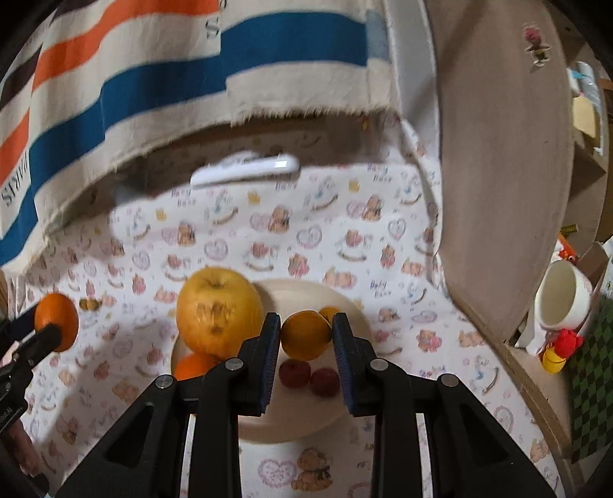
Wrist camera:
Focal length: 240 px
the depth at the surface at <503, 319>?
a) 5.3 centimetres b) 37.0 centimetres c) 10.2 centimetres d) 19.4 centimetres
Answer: d
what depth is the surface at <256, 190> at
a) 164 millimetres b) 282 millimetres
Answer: b
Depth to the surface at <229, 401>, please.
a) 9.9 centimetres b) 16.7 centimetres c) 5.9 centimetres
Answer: c
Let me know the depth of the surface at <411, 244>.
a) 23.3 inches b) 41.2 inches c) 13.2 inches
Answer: c
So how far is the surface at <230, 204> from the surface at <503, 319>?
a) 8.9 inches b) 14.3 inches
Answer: b
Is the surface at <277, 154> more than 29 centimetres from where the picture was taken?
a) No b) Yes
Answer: b
